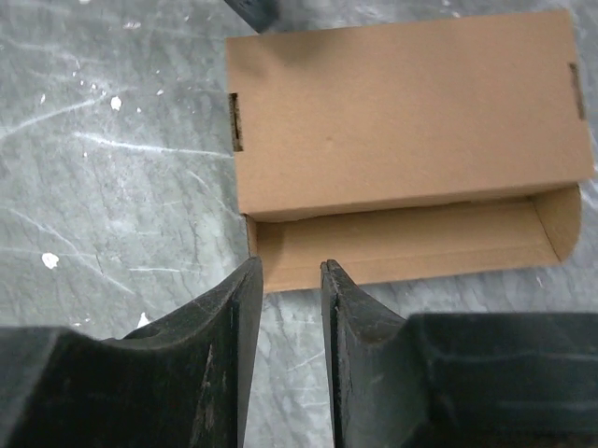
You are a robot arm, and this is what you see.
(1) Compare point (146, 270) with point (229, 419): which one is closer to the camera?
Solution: point (229, 419)
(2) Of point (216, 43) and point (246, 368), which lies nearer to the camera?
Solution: point (246, 368)
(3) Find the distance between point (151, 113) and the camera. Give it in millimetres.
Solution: 233 mm
